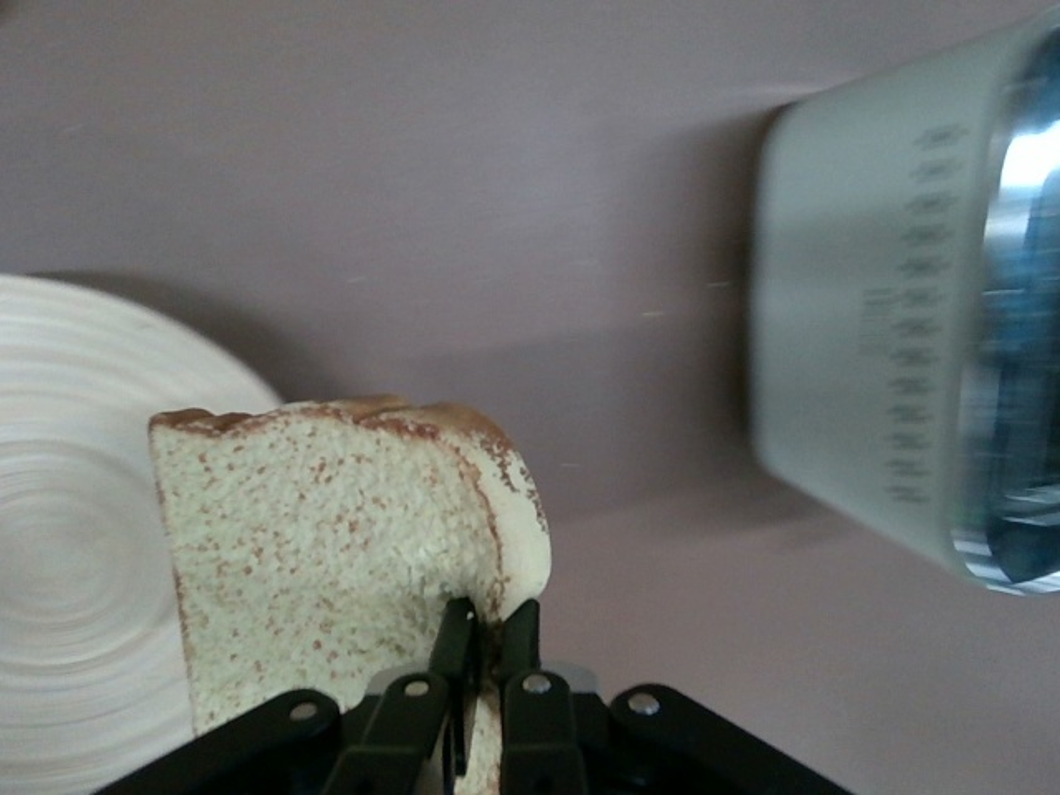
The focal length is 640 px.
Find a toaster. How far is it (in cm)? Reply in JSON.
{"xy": [895, 356], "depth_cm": 29.6}
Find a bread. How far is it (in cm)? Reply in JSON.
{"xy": [332, 530], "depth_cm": 16.6}
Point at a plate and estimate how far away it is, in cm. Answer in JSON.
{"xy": [83, 549], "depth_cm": 34.4}
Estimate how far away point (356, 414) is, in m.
0.16
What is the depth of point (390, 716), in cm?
10.8
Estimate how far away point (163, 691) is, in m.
0.36
